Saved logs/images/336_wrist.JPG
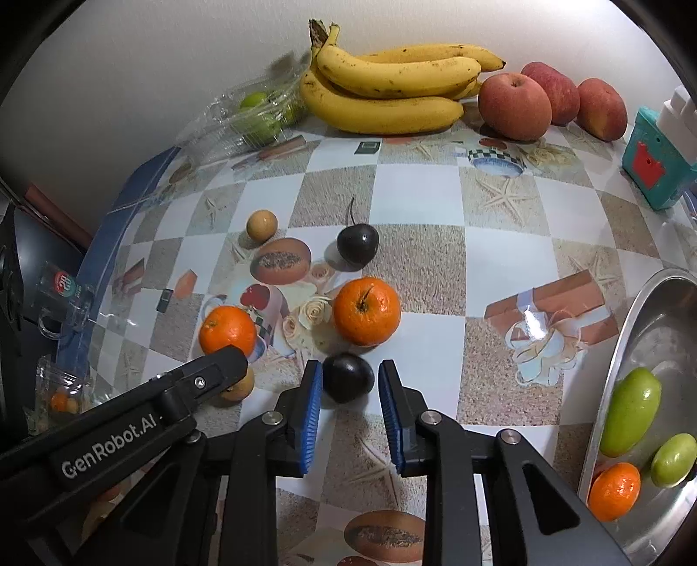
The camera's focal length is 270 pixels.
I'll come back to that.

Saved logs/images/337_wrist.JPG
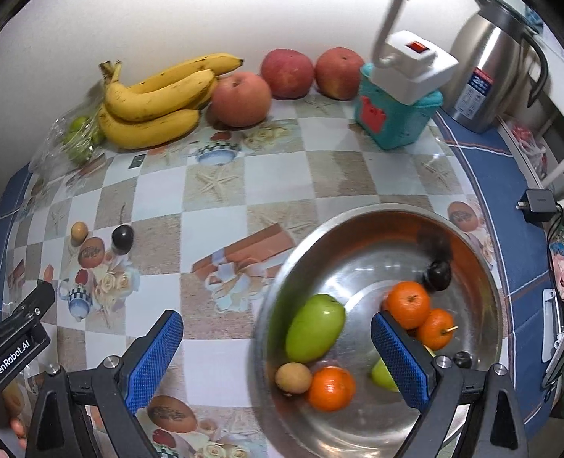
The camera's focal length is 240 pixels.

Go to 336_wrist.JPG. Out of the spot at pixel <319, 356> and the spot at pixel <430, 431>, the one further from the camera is the spot at pixel <319, 356>.
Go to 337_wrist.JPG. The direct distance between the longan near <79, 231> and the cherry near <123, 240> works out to 8.2 cm.
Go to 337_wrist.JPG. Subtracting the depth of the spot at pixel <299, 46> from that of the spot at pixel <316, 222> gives -7.0 cm.
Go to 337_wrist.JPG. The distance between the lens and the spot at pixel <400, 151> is 25.4 cm.
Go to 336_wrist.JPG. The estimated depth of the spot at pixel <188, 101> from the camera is 32.0 cm.
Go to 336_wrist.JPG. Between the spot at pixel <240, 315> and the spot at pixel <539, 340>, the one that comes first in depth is the spot at pixel <539, 340>.
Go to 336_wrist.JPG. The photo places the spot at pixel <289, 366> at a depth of 16.4 cm.
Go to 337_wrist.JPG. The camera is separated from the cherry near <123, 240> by 19.9 cm.
